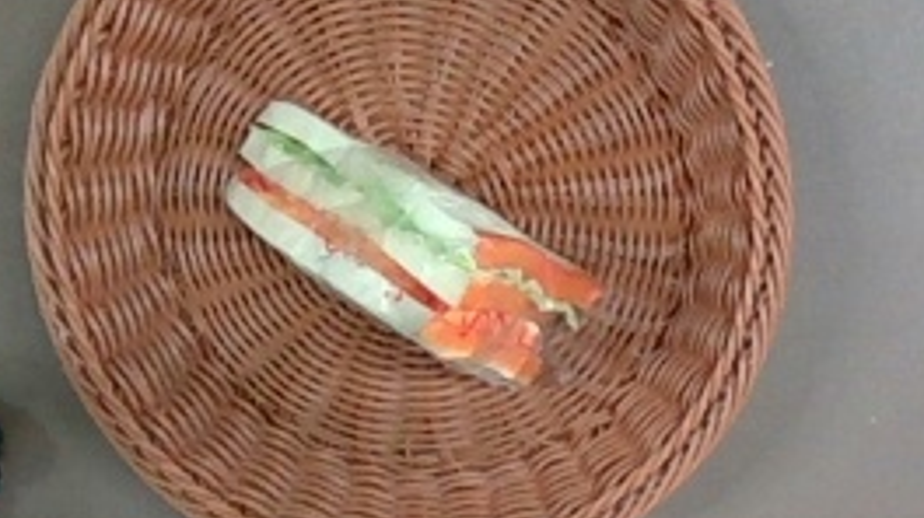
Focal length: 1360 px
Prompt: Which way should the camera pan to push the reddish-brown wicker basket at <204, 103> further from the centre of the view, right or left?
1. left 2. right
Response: 2

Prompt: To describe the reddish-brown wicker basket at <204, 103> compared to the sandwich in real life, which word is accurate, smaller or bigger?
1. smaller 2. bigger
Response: 2

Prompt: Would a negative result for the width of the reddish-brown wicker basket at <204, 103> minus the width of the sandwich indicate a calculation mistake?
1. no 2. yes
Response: 2

